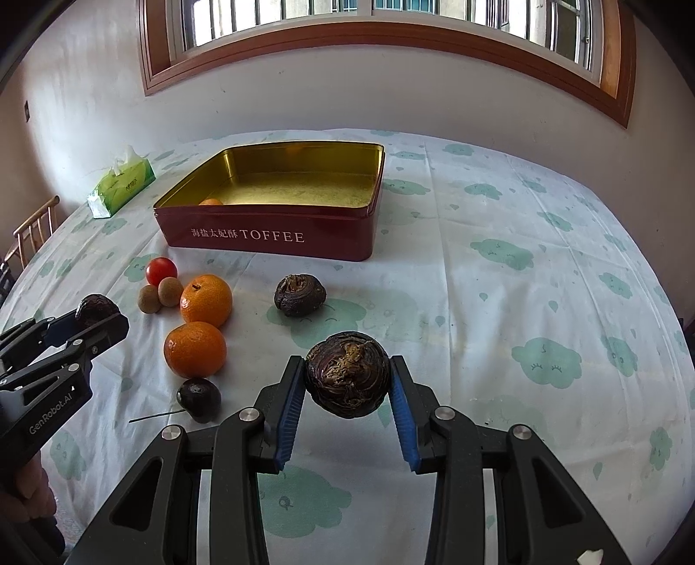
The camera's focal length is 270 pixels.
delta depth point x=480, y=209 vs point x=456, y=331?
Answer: 11.3cm
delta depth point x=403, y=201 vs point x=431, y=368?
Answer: 13.6cm
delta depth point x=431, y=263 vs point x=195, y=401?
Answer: 9.9cm
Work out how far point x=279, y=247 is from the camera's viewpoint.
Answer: 23.0cm
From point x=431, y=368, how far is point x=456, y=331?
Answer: 3.7cm
